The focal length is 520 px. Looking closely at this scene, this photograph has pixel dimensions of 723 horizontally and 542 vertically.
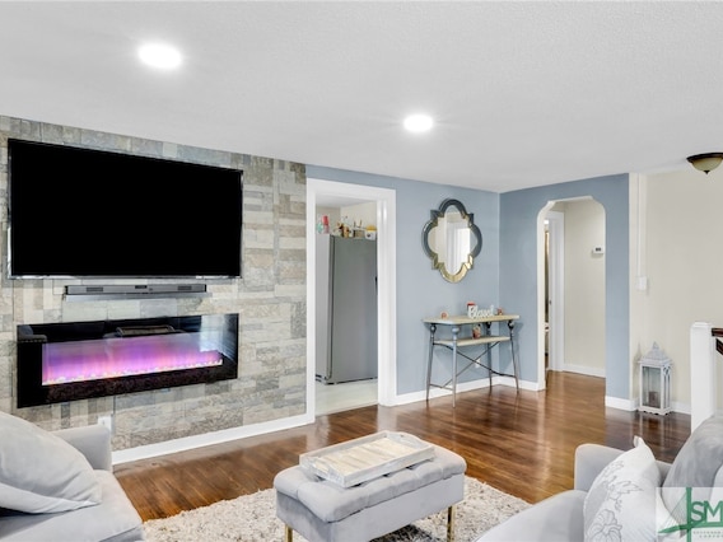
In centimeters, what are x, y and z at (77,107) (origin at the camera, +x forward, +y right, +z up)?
(310, -167, 96)

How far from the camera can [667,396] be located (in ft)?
15.6

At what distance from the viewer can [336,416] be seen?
4.80 metres

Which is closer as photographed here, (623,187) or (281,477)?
(281,477)

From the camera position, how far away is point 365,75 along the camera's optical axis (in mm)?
2548

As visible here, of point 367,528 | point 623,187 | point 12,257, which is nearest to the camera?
point 367,528

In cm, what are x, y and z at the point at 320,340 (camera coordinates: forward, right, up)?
(646, -51, -86)

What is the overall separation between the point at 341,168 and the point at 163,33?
8.86ft

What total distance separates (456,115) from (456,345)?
2661mm

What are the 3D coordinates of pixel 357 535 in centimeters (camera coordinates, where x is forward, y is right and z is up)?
(205, -2, -104)

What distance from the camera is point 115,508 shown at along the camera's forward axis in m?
1.83

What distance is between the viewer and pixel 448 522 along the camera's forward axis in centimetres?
245

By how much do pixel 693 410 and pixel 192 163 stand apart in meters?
3.82

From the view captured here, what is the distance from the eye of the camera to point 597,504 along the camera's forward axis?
148cm

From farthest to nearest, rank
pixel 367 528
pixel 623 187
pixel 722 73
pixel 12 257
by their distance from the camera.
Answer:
pixel 623 187
pixel 12 257
pixel 722 73
pixel 367 528

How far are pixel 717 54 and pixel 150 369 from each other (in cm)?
385

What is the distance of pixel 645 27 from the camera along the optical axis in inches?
79.0

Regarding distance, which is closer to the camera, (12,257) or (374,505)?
(374,505)

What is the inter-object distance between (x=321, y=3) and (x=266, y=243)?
2.65 meters

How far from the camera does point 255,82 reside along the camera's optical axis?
266 cm

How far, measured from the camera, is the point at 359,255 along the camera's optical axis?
6559mm

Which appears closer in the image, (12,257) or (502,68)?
(502,68)

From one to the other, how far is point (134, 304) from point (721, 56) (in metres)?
3.74
